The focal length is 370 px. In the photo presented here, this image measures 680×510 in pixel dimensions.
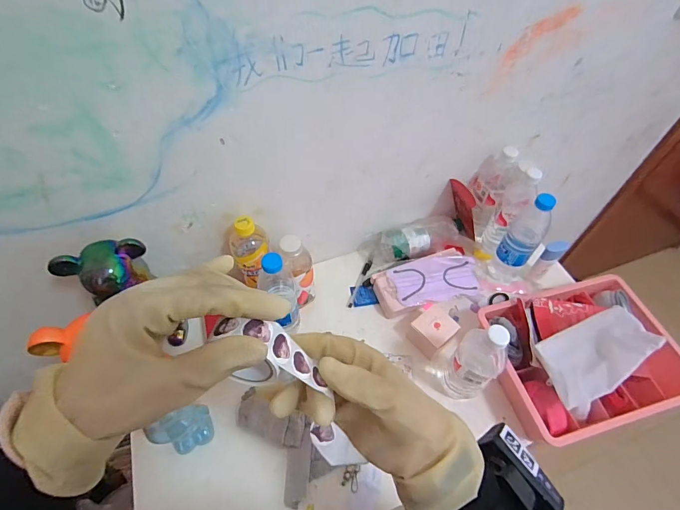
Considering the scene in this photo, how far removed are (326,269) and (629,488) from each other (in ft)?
4.288

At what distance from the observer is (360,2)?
1.430 feet

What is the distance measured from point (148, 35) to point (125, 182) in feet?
0.639

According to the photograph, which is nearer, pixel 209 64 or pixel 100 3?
pixel 100 3

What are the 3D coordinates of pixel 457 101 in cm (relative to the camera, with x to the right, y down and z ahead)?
(19.1, -25.0, 60.8)

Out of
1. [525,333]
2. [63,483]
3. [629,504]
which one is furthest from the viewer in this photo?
[629,504]

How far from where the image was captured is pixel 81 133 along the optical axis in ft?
1.435

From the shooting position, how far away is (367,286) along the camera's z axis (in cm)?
78.2

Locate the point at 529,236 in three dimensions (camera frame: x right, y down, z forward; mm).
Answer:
(367, -36, 721)

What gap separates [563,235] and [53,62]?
1200mm

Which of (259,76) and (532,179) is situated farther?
(532,179)

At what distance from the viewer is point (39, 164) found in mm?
448

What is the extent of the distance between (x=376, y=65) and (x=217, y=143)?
0.239m

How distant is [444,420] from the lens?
29.1 centimetres

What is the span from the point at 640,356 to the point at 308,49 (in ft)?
2.078

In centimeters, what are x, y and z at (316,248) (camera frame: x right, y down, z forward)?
(-4.7, -1.3, 76.4)

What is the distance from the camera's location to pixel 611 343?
58.4 centimetres

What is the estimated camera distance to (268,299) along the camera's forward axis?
0.239m

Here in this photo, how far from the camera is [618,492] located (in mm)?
1219

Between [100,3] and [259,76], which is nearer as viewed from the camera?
[100,3]

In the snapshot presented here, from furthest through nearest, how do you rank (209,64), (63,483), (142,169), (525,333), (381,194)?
1. (381,194)
2. (525,333)
3. (142,169)
4. (209,64)
5. (63,483)

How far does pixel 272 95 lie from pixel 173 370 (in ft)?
1.273

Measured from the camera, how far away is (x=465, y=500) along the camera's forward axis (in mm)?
278
